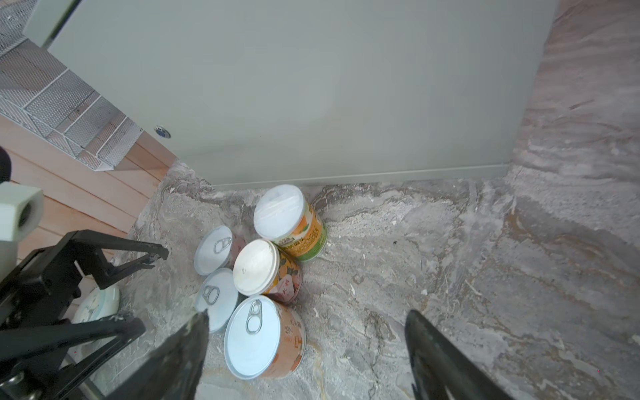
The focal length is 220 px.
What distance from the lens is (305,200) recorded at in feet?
0.923

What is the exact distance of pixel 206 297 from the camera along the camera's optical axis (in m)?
0.303

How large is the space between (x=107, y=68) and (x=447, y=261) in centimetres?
48.5

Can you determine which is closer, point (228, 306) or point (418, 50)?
point (418, 50)

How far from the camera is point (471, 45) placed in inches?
6.78

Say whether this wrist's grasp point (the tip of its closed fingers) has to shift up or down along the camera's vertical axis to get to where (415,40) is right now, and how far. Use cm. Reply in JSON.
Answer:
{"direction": "up", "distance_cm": 16.8}

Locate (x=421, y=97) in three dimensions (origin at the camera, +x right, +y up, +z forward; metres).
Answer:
(0.115, 0.089, 0.217)

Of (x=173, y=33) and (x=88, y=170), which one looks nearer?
(x=173, y=33)

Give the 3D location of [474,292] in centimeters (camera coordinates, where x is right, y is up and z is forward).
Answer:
(17.3, -9.2, 22.6)

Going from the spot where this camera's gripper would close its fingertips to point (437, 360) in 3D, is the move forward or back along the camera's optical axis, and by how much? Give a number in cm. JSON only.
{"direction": "back", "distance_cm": 2.2}

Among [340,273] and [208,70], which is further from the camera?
[340,273]

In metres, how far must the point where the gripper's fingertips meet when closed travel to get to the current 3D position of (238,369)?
0.195

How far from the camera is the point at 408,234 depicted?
284 mm

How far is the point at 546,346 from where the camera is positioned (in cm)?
18.7

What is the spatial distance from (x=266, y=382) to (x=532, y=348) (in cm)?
26.9

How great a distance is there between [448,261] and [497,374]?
95 millimetres

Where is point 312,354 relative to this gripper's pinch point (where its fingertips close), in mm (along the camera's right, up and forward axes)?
(11, -125, 170)

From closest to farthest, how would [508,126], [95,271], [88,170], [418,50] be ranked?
[418,50] < [508,126] < [95,271] < [88,170]

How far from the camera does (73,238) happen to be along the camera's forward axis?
0.226m

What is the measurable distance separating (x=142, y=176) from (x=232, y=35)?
0.698 metres

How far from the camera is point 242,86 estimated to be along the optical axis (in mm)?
264

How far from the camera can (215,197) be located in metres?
0.528

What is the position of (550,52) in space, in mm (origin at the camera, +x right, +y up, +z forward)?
(355, 193, 322)

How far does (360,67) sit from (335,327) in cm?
26.8

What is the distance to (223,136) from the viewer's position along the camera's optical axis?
1.168 feet

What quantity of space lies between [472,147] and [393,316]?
0.196 m

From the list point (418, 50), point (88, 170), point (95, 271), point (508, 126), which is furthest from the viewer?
point (88, 170)
